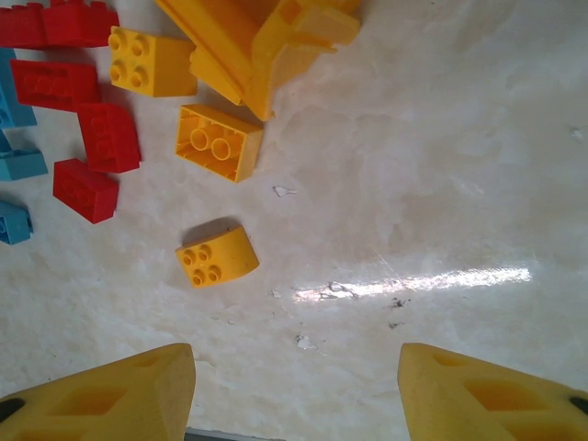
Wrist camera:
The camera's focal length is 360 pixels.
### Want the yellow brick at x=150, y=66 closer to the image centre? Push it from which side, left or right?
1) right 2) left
2)

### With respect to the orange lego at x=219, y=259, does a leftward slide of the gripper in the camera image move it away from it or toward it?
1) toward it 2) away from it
1)

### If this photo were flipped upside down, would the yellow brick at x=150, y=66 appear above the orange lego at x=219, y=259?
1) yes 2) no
2)

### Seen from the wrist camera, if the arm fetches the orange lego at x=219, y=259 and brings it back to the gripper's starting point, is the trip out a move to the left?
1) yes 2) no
1)

